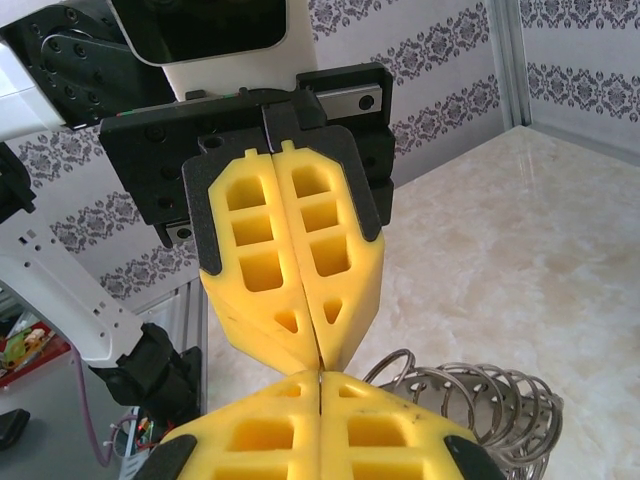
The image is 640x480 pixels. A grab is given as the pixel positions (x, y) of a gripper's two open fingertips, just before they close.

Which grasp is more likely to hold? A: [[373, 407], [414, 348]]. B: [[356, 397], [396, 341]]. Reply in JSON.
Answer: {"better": "A", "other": "slips"}

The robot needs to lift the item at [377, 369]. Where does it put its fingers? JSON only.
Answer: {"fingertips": [[372, 400], [413, 354]]}

